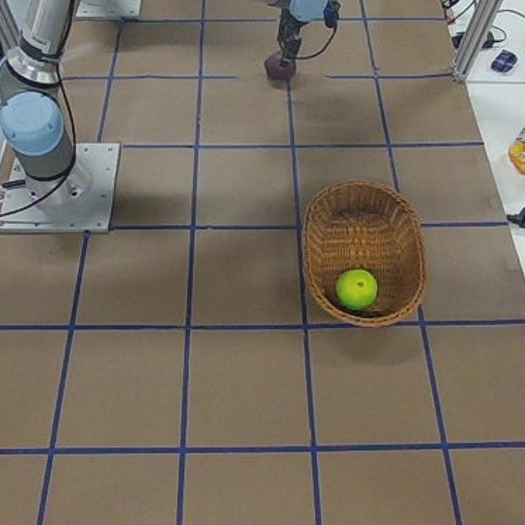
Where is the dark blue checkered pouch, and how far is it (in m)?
(504, 61), 1.527 m
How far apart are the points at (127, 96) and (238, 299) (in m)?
0.67
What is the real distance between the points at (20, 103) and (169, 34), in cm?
62.0
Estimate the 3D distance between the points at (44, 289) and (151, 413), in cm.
36.0
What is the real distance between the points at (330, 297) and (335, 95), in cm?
64.6
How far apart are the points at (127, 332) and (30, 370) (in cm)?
19.8
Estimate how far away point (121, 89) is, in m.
1.40
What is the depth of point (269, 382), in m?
1.00
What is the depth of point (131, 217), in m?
1.20
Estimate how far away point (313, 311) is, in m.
1.08
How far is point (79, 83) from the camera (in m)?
1.40
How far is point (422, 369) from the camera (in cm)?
101.4
